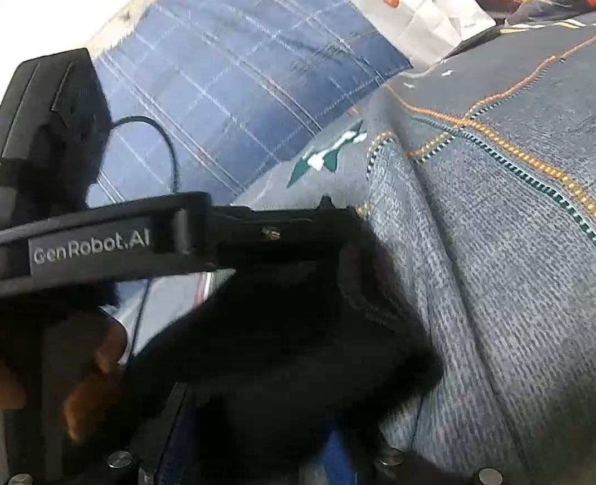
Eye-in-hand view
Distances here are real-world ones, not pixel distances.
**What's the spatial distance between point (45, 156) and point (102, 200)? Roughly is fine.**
50 cm.

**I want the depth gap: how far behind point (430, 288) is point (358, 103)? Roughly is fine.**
37 cm.

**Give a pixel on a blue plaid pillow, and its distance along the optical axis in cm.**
(245, 94), 51 cm

